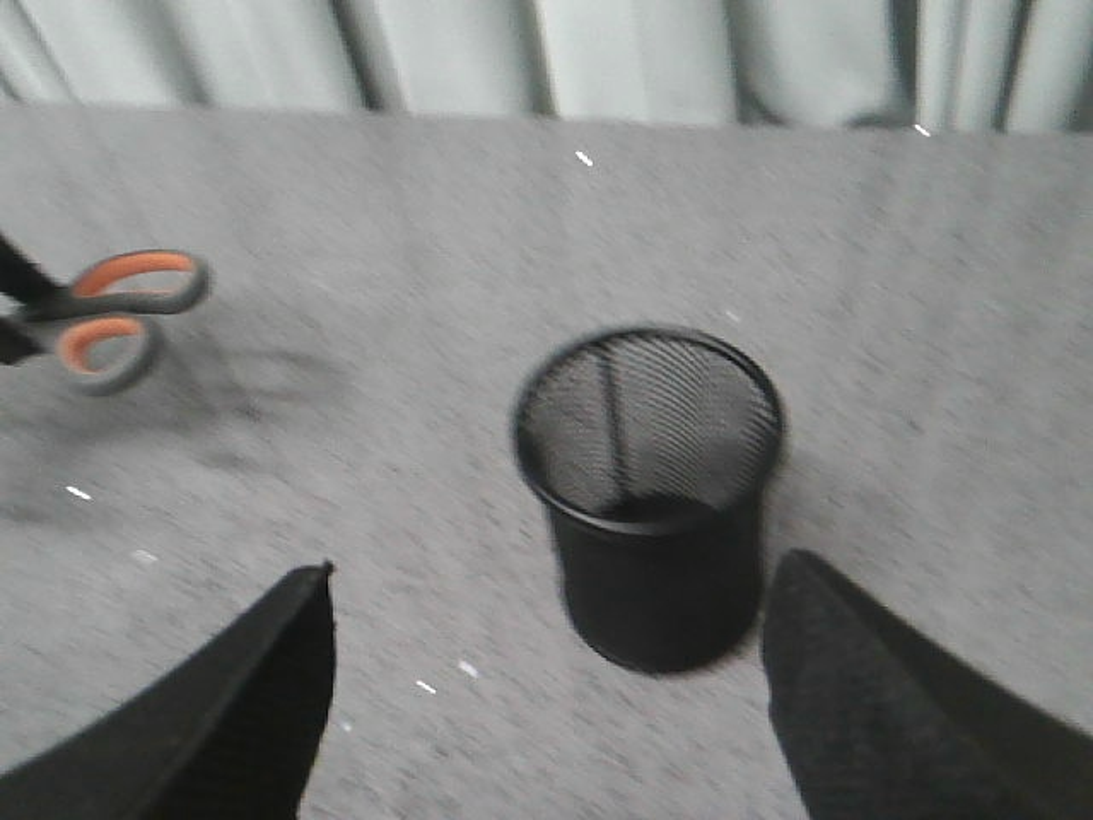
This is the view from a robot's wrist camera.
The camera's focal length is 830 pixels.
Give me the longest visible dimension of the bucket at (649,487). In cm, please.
12cm.
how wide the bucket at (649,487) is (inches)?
3in.
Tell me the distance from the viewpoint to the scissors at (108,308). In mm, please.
371mm.
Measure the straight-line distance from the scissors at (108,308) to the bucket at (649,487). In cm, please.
25cm.
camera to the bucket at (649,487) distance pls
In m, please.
0.35m.
